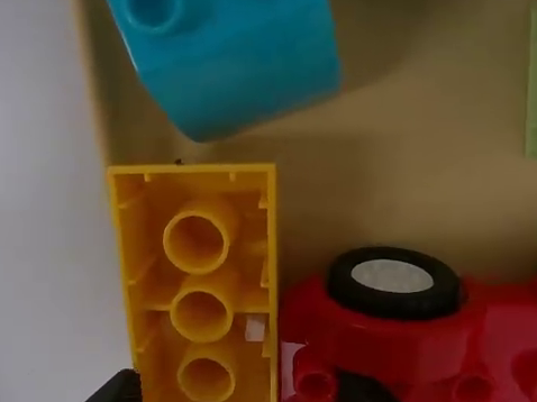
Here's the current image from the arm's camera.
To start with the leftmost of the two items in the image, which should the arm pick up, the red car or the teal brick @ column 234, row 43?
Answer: The teal brick.
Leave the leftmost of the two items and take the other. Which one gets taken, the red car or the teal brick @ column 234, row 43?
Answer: The red car.
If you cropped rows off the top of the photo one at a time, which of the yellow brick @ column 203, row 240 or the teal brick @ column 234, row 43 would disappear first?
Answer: The teal brick.
